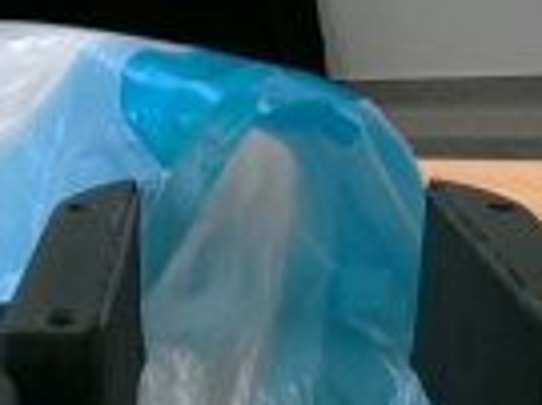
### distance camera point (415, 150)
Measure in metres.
1.87 metres.

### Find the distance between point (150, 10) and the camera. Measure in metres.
1.62 metres.

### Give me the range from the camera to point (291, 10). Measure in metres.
1.96 metres.

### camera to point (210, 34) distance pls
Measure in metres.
1.62 metres.

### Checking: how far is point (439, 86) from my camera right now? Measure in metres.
1.98 metres.

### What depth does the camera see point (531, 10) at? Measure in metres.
1.80 metres.

